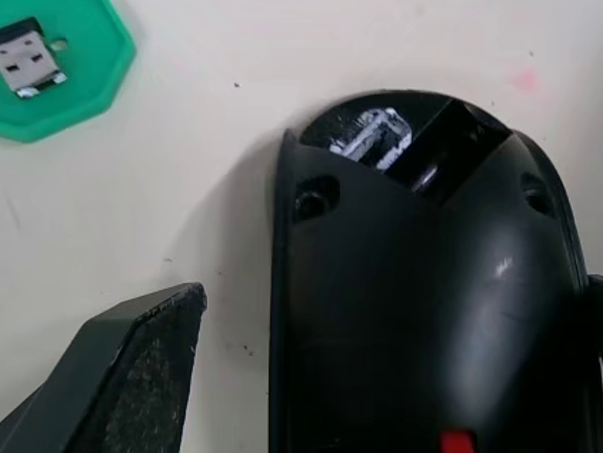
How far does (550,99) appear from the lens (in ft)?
0.454

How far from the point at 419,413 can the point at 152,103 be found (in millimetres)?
96

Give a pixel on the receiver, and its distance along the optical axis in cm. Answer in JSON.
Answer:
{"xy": [23, 56], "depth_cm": 13.6}

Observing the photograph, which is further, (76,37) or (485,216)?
(76,37)

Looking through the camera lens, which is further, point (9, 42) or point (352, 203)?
point (9, 42)

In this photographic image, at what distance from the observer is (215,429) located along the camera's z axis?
10.4 cm

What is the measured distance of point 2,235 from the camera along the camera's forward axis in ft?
0.406

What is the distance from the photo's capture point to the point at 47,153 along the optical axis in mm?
132

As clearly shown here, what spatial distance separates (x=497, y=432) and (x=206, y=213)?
0.074 metres

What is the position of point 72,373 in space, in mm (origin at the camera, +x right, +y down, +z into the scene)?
(-26, 17, 65)

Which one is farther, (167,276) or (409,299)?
(167,276)

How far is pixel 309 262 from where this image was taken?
0.096 metres

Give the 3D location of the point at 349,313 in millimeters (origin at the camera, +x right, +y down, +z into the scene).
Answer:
(8, 14, 90)

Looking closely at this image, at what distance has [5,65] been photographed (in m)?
0.135

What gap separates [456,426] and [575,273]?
3.6 cm

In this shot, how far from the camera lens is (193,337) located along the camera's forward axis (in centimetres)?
9.9

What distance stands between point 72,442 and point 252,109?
0.311 ft

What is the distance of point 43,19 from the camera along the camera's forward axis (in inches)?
5.67
